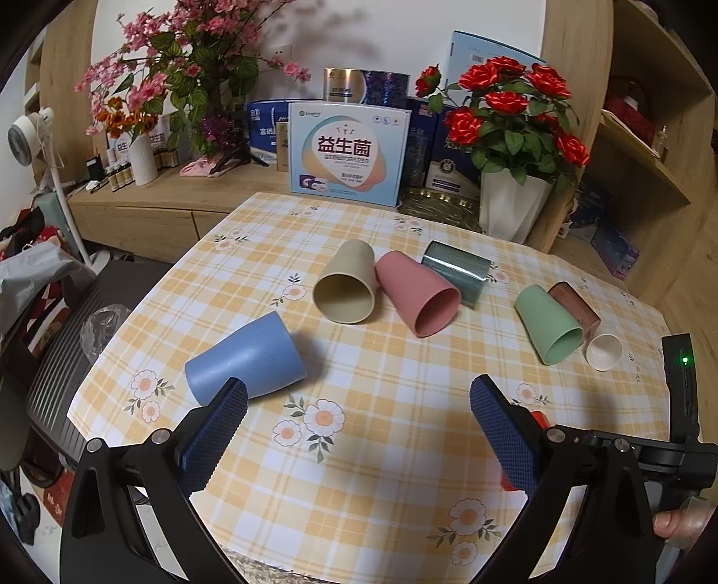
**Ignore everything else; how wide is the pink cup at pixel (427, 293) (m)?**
0.063

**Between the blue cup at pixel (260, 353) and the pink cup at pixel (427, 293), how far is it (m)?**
0.181

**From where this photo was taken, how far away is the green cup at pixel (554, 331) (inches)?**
11.0

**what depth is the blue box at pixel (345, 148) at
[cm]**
56.6

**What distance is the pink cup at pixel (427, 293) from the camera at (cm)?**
29.3

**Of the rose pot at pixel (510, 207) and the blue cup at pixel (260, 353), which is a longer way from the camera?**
rose pot

